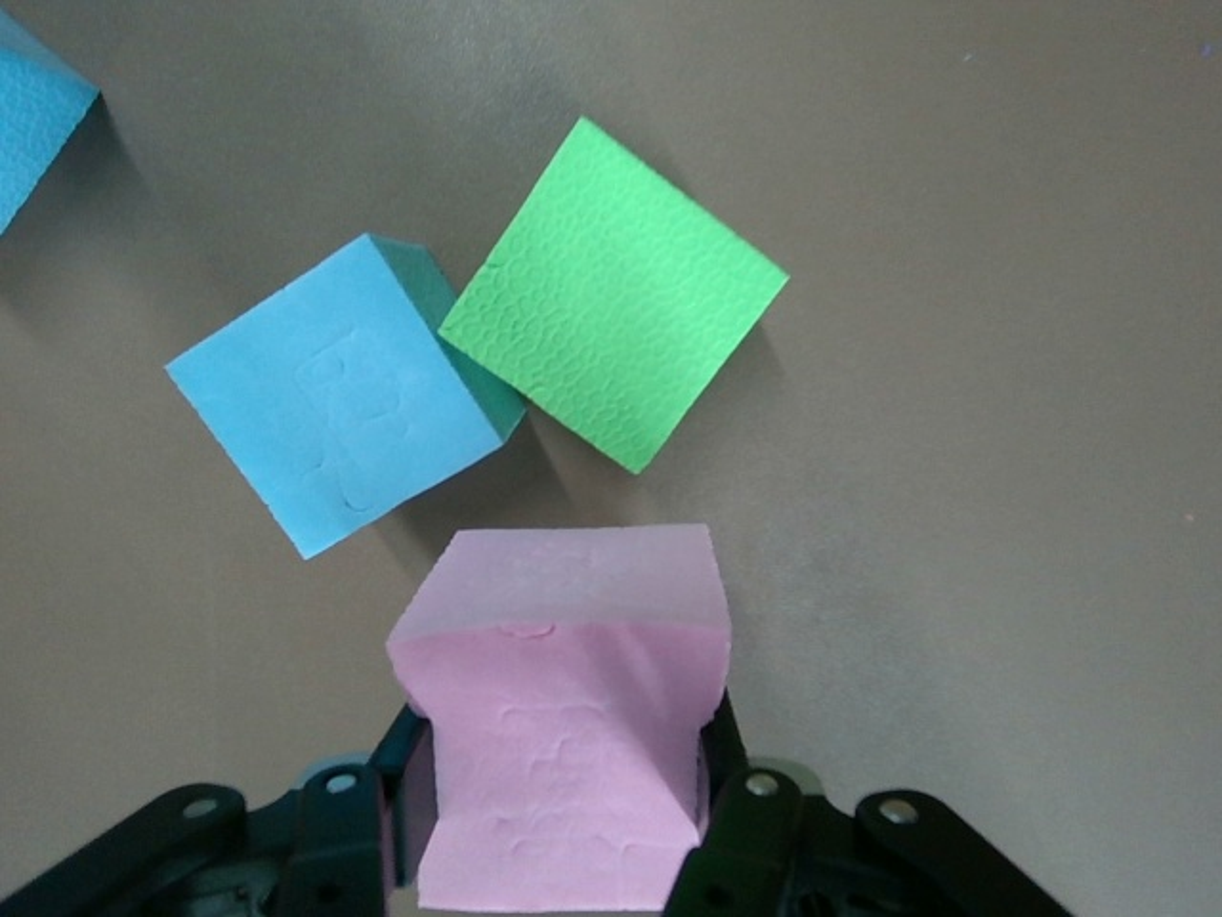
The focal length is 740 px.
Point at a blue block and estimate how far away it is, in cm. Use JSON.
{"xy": [333, 392], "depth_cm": 18.1}
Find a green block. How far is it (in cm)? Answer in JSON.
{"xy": [613, 297], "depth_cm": 17.3}
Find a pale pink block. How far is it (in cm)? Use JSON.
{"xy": [562, 658], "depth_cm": 13.1}
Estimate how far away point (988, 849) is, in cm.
9.9
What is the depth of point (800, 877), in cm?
10.4
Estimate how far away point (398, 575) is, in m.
0.26
